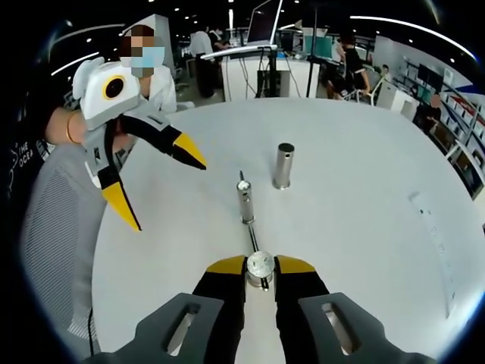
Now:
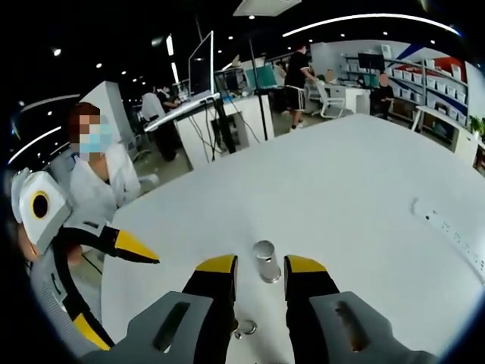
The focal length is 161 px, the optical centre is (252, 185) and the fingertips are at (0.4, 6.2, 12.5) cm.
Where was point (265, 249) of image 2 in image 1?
[285, 149]
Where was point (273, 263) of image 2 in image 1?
[288, 166]
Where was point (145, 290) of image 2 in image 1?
[166, 189]
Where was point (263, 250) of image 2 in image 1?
[285, 149]
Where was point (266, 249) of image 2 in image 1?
[286, 148]
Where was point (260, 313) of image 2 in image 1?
[264, 215]
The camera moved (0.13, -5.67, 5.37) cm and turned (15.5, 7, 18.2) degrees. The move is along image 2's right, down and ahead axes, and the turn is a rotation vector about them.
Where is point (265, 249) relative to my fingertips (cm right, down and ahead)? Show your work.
In image 1: (285, 149)
Lens distortion: too large to triangulate
Estimated depth: about 13.4 cm
Right of the camera: about 1.1 cm
Down from the camera: about 5.7 cm
Offset = (right, down, depth) - fingertips = (1.1, 5.7, 13.4) - (0.4, 6.2, 12.5) = (0.7, -0.5, 0.9) cm
Is that point where the fingertips would close? maybe
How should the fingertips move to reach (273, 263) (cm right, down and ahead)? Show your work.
In image 1: (288, 166)
Lens distortion: too large to triangulate
Estimated depth: about 14.0 cm
Right of the camera: about 2.0 cm
Down from the camera: about 7.5 cm
Offset = (right, down, depth) - fingertips = (2.0, 7.5, 14.0) - (0.4, 6.2, 12.5) = (1.6, 1.3, 1.5) cm
Is that point where the fingertips would close? maybe
